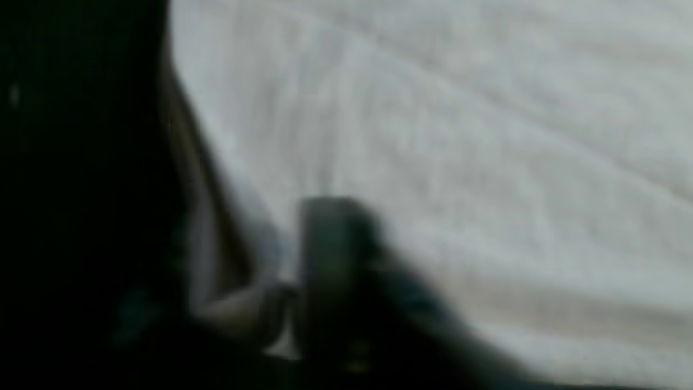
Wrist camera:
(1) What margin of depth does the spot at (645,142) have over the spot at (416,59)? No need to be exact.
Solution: 80 mm.
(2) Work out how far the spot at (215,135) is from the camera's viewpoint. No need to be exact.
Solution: 115 mm.
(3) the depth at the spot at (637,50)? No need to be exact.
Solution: 240 mm.
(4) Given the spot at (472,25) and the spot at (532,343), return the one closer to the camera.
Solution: The spot at (532,343).
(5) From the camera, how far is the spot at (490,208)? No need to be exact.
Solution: 158 mm.
